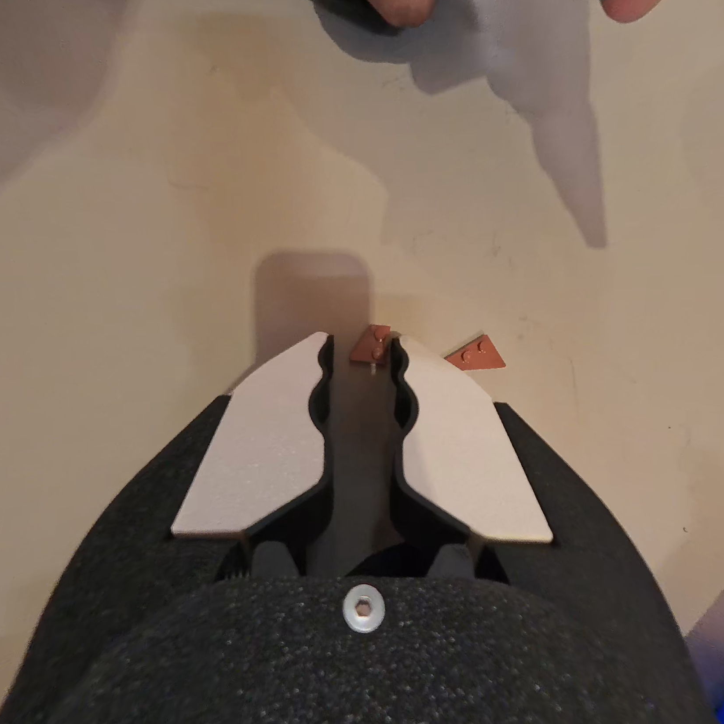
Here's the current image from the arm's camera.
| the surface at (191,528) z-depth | 6.3 cm |
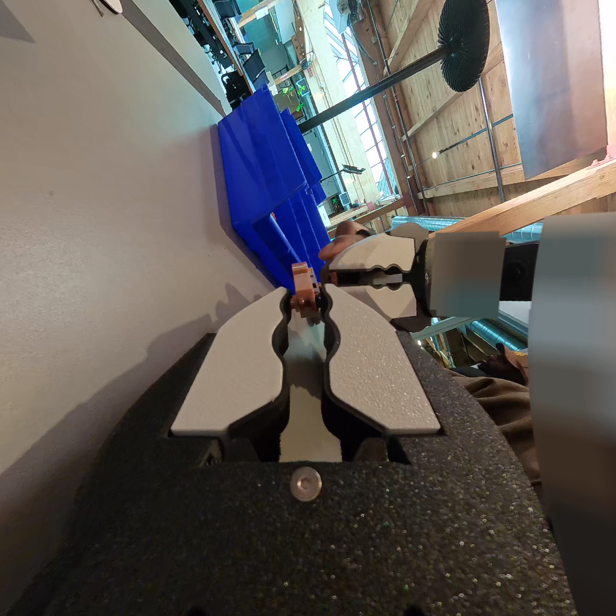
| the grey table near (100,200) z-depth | 13.7 cm |
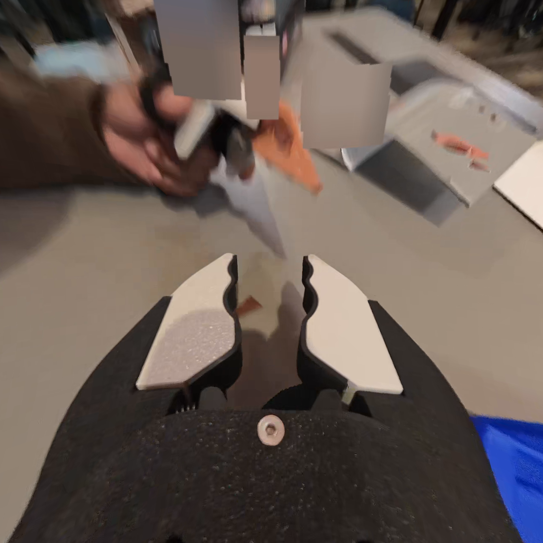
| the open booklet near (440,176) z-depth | 20.3 cm |
